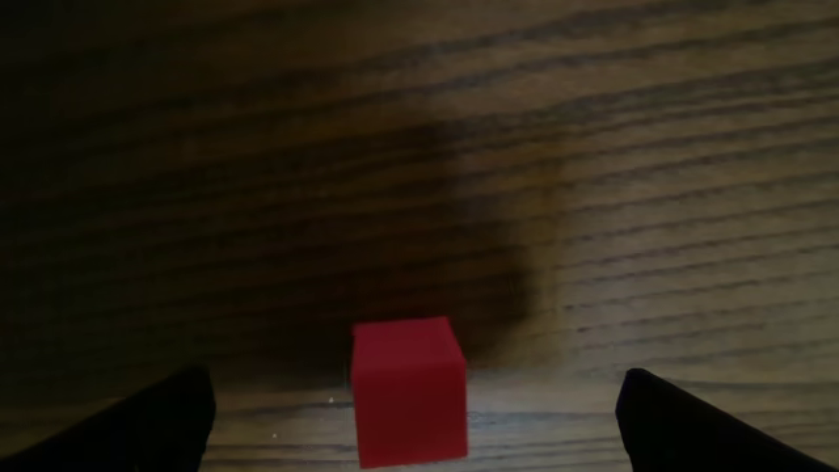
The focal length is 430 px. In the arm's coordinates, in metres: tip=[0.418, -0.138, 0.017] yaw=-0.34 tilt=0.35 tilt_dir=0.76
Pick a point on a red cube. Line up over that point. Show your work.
Red cube: pixel (409, 391)
Going straight down, the gripper lands at: (411, 394)
Gap right in the image ≈ -0.001 m
Gap up in the image ≈ 0.002 m
Image right, in the arm's axes = (cos(yaw), sin(yaw)) = (cos(-0.34), sin(-0.34)) = (0.943, -0.333)
Image up, in the arm's axes = (-sin(yaw), cos(yaw)) = (0.333, 0.943)
Move = gap right * image right + gap up * image up = -0.001 * (0.943, -0.333) + 0.002 * (0.333, 0.943) = (0.000, 0.002) m
New position = tip + move = (0.418, -0.138) + (0.000, 0.002) = (0.418, -0.136) m
Distance to move = sqrt(0.000^2 + 0.002^2) = 0.002 m
Lined up before the move (within 0.02 m)? 0.002 < 0.02, so yes
